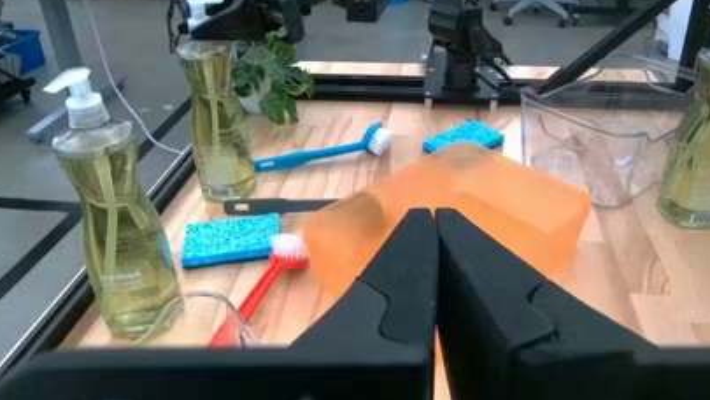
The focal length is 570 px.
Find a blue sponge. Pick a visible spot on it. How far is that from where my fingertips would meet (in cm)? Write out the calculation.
Where the fingertips would meet: pixel (437, 239), depth ≈ 11.0 cm
Blue sponge: pixel (227, 239), depth ≈ 61.9 cm
Forward = object depth - fingertip depth = 61.9 - 11.0 = 50.9 cm
Right of the fingertips ≈ -18.3 cm
Down from the fingertips ≈ 8.9 cm
Straight-line distance = sqrt(forward^2 + right^2 + down^2) = sqrt(50.9^2 + (-18.3)^2 + 8.9^2) = 54.8 cm
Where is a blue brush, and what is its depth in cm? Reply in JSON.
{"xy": [374, 142], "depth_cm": 78.8}
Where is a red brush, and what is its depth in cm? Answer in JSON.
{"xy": [288, 250], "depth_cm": 57.6}
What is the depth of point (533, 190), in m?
0.616
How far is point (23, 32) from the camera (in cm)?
317.6
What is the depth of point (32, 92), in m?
3.107
